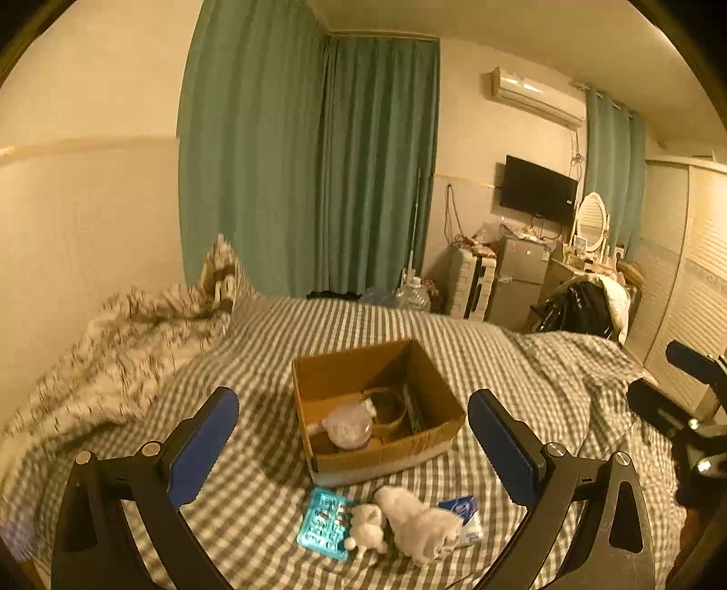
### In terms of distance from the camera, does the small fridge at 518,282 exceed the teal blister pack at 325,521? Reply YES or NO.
YES.

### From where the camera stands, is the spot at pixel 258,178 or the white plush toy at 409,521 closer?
Between the spot at pixel 258,178 and the white plush toy at 409,521, the lens is nearest to the white plush toy at 409,521.

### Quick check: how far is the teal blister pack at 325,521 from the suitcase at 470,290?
Taking depth into account, the teal blister pack at 325,521 and the suitcase at 470,290 are 1.85 meters apart.

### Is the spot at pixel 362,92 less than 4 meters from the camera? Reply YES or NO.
YES.

